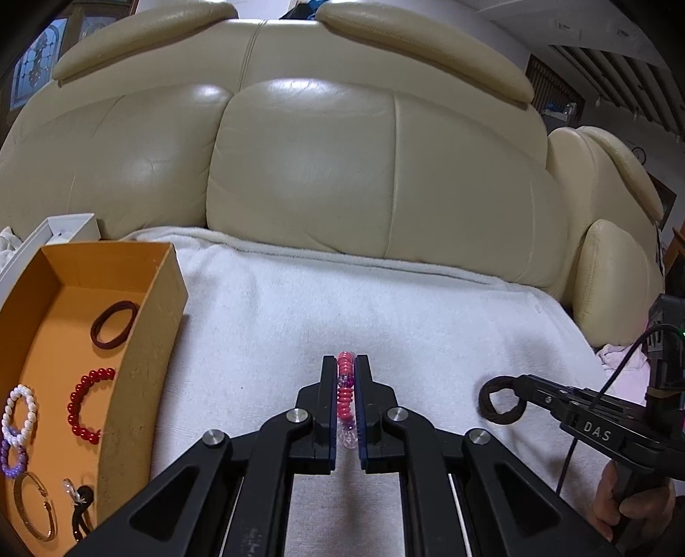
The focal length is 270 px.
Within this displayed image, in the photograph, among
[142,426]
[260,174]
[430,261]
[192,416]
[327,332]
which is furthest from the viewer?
[430,261]

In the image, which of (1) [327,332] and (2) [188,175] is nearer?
(1) [327,332]

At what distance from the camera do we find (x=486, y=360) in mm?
242

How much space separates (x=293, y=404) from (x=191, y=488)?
13.0 centimetres

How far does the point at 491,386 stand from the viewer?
7.78 inches

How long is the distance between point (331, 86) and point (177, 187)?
26.4 centimetres

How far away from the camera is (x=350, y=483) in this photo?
0.13m

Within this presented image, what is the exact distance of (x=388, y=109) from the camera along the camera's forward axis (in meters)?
0.32

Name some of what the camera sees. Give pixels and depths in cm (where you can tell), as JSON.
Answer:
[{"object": "pearl bracelet", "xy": [19, 414]}, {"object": "ring", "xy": [500, 401]}, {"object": "sofa", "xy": [341, 170], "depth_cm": 30.9}, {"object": "red bead bracelet", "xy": [82, 410]}, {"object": "towel", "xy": [263, 344], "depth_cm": 20.9}]

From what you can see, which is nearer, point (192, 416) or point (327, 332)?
point (192, 416)

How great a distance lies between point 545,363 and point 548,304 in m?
0.19

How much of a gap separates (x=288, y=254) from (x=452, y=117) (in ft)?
1.10

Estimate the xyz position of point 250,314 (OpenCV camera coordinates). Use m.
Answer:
(-0.084, 0.032, 0.232)

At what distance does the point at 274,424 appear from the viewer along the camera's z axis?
2.82 inches

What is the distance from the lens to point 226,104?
0.33 meters

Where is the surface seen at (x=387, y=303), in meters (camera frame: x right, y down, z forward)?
(0.048, 0.026, 0.282)

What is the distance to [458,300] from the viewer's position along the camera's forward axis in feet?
1.03

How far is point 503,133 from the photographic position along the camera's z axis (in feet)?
1.44
